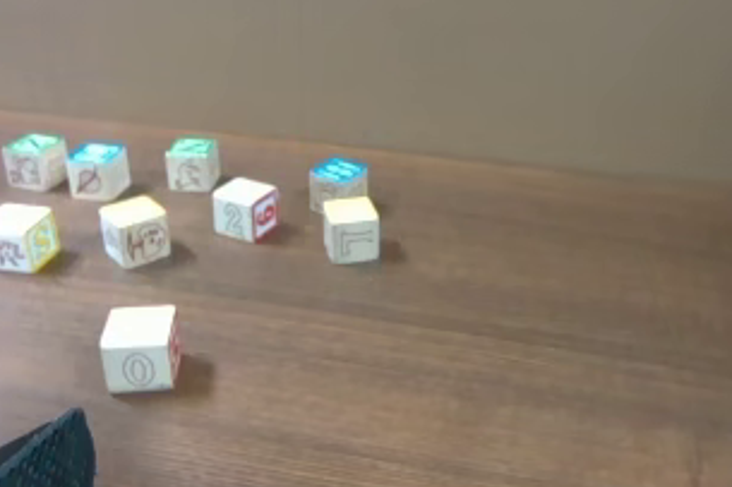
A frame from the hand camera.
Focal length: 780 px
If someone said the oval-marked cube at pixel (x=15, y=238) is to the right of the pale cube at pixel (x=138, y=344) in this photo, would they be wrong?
Yes.

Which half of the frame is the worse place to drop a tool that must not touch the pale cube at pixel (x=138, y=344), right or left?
Left.

